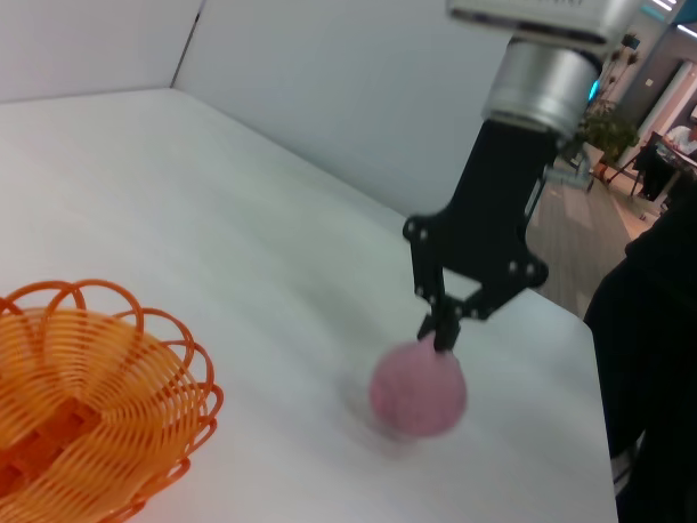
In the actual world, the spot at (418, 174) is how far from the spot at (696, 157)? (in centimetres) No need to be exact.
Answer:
Best guess: 513 cm.
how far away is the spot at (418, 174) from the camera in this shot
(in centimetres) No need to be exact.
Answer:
It's 85 cm away.
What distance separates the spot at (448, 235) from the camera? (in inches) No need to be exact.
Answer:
Somewhere near 15 in.
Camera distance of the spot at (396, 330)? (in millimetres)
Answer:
Approximately 584 mm.
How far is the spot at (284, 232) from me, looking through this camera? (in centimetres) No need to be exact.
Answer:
It's about 65 cm away.
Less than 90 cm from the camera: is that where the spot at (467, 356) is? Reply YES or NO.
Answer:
YES.
